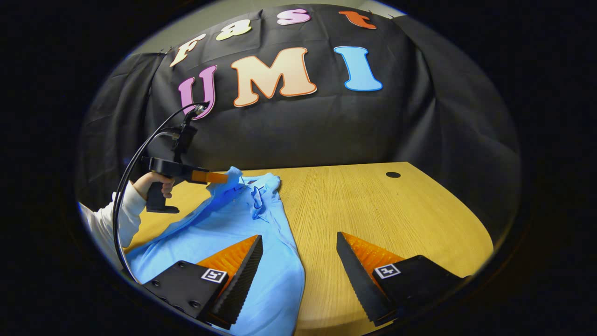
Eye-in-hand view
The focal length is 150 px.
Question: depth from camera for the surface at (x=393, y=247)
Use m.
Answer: Approximately 0.185 meters.

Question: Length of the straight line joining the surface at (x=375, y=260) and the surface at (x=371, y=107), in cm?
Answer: Approximately 58.9 centimeters.

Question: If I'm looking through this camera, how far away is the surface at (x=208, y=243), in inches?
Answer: Approximately 9.2 inches.

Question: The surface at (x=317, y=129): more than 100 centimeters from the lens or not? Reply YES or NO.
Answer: NO.

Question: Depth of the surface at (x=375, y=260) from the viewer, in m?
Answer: Approximately 0.081 meters.

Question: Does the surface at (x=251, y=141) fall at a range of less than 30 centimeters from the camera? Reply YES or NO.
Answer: NO.

